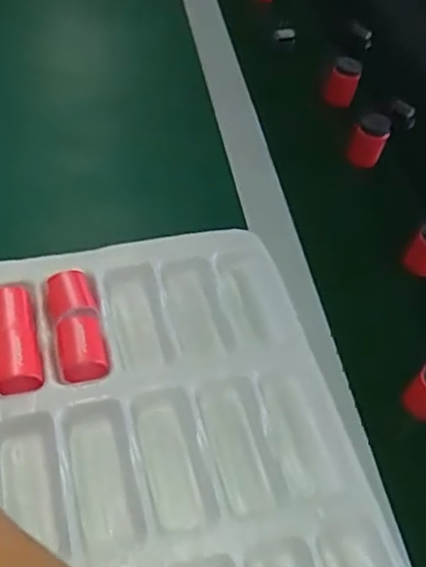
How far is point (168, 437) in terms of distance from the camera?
421mm

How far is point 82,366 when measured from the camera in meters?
0.423

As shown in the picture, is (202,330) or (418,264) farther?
(418,264)

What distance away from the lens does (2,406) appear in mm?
391

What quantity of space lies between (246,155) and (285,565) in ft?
1.239

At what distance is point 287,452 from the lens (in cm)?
41.0

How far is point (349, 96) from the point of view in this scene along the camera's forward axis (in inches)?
26.38

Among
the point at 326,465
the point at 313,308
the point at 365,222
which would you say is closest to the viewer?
the point at 326,465

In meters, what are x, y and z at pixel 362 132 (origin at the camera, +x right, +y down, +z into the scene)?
(0.139, -0.141, 0.590)

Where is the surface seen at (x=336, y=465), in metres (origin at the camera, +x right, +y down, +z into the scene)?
(0.077, 0.115, 0.400)

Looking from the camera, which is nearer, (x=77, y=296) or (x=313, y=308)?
(x=77, y=296)

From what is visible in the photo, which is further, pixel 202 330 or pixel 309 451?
pixel 202 330

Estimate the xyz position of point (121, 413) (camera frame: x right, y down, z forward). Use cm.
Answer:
(-5.9, 8.4, 40.4)

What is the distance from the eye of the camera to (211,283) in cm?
48.3

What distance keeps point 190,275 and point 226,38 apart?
36.4cm

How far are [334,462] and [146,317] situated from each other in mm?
164

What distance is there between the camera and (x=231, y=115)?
0.656 m

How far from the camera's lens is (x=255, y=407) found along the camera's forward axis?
16.63 inches

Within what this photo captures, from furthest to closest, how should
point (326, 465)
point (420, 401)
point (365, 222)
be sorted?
point (365, 222) > point (420, 401) > point (326, 465)

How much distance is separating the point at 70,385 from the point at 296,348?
0.514 feet

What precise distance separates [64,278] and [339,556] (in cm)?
25.5

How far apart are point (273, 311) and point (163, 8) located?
463mm

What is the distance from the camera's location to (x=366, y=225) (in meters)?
0.864
